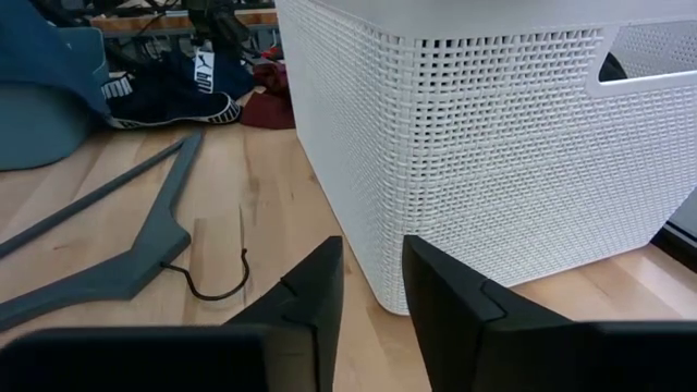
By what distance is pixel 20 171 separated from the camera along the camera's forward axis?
424mm

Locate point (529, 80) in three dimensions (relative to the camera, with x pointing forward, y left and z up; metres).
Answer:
(0.162, -0.084, 0.054)

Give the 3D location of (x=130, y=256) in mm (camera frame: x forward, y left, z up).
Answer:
(294, 183, -50)

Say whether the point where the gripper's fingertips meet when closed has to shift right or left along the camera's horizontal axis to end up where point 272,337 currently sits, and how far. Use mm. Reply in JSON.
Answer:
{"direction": "left", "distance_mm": 18}

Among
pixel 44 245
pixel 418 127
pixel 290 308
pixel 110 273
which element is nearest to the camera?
pixel 290 308

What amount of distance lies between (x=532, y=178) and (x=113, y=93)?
0.586 m

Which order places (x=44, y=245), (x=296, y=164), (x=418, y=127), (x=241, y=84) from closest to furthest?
(x=418, y=127) → (x=44, y=245) → (x=296, y=164) → (x=241, y=84)

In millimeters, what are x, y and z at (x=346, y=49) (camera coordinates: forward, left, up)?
(198, 1, 83)

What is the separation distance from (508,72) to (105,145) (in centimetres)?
51.8

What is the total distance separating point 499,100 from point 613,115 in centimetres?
8.2

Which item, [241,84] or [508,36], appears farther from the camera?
[241,84]

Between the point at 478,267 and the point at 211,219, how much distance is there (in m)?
0.250

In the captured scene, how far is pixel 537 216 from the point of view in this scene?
0.227 m

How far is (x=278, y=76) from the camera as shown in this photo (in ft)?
1.827

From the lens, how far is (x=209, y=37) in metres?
0.635

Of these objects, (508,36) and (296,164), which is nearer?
(508,36)

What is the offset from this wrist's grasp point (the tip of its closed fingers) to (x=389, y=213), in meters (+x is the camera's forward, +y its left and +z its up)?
(0.088, -0.013, 0.009)

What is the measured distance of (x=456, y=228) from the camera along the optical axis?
0.682ft

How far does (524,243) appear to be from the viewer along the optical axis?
24.1 cm

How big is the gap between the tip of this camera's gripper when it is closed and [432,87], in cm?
8.1

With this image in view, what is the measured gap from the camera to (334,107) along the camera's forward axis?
0.836 feet

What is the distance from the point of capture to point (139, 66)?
580mm

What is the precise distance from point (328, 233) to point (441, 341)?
259 millimetres

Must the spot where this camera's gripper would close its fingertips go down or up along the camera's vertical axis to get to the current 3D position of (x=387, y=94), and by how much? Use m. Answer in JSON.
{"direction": "up", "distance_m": 0.065}

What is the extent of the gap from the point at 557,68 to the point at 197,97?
1.669 ft

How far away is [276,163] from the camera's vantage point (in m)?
0.439

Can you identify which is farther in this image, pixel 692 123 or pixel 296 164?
pixel 296 164
